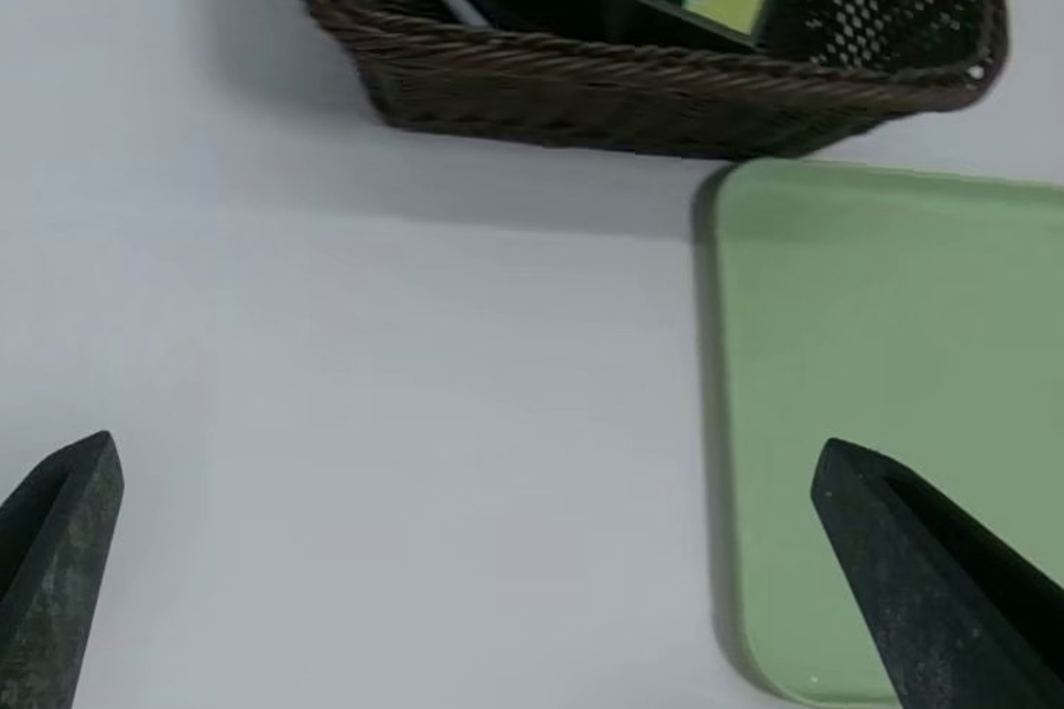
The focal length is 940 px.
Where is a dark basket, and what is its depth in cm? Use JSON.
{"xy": [889, 31], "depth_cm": 43.7}
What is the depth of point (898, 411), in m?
0.439
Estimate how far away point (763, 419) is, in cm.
43.2
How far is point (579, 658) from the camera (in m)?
0.395
